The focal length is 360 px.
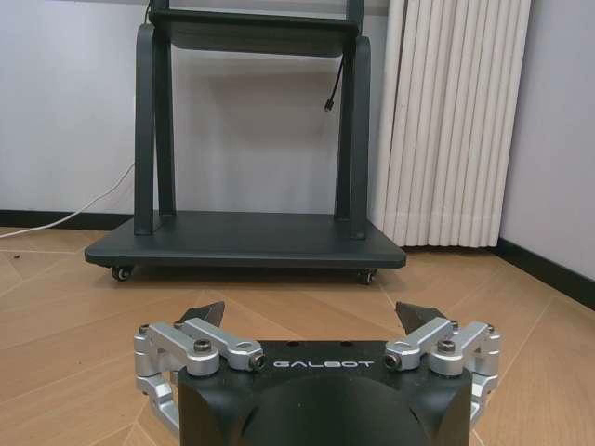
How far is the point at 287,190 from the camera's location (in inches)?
46.87

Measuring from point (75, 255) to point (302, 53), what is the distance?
83.9 cm

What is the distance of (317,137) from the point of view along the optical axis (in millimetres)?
1154

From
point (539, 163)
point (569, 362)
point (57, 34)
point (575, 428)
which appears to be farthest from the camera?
point (57, 34)

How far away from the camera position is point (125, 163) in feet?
3.803

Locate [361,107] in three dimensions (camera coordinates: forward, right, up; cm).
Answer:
(87.8, 16.7, 28.6)

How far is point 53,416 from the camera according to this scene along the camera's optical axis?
0.428m

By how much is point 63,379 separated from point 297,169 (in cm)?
85.3

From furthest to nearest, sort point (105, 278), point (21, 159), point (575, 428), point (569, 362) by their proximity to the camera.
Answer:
1. point (21, 159)
2. point (105, 278)
3. point (569, 362)
4. point (575, 428)

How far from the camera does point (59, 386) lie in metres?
0.479

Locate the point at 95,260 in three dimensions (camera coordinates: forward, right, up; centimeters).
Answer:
(74.1, -40.3, -7.3)

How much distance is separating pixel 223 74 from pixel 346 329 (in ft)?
2.774

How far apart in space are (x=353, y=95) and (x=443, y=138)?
0.314m

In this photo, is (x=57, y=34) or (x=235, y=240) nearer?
(x=235, y=240)

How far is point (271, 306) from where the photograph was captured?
733mm

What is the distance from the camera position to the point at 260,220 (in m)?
1.073

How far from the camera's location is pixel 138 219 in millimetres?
860

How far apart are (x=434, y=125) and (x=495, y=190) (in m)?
0.262

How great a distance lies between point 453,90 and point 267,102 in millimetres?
537

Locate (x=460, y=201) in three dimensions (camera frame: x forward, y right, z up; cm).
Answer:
(105.1, 48.9, 7.0)

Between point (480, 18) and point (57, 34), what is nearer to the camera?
point (480, 18)

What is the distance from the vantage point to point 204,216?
3.551 feet
